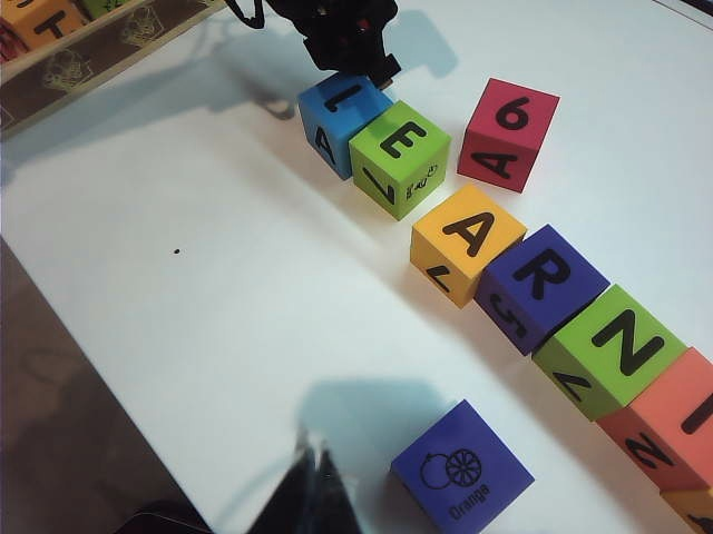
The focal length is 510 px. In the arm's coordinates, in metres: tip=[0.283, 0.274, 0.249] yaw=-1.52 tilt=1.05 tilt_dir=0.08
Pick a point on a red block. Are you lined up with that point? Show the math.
Red block: pixel (509, 134)
Going straight down, the gripper lands at: (365, 515)
Offset right in the image ~ 0.095 m
Offset up in the image ~ 0.230 m
Image right, in the arm's axes = (cos(yaw), sin(yaw)) = (cos(-1.52), sin(-1.52)) = (0.051, -0.999)
Image up, in the arm's axes = (-sin(yaw), cos(yaw)) = (0.999, 0.051)
Move = offset right * image right + offset up * image up = 0.095 * (0.051, -0.999) + 0.230 * (0.999, 0.051) = (0.235, -0.083) m
New position = tip + move = (0.283, 0.274) + (0.235, -0.083) = (0.518, 0.191) m
Distance to move = sqrt(0.235**2 + (-0.083)**2) = 0.249 m
Lined up (within 0.02 m)? 0.249 >= 0.02, so no
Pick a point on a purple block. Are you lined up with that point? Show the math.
Purple block: pixel (461, 472)
Going straight down, the gripper lands at: (365, 515)
Offset right in the image ~ 0.050 m
Offset up in the image ~ 0.018 m
Image right, in the arm's axes = (cos(yaw), sin(yaw)) = (cos(-1.52), sin(-1.52)) = (0.051, -0.999)
Image up, in the arm's axes = (-sin(yaw), cos(yaw)) = (0.999, 0.051)
Move = offset right * image right + offset up * image up = 0.050 * (0.051, -0.999) + 0.018 * (0.999, 0.051) = (0.021, -0.049) m
New position = tip + move = (0.283, 0.274) + (0.021, -0.049) = (0.304, 0.225) m
Distance to move = sqrt(0.021**2 + (-0.049)**2) = 0.053 m
Lined up (within 0.02 m)? 0.053 >= 0.02, so no
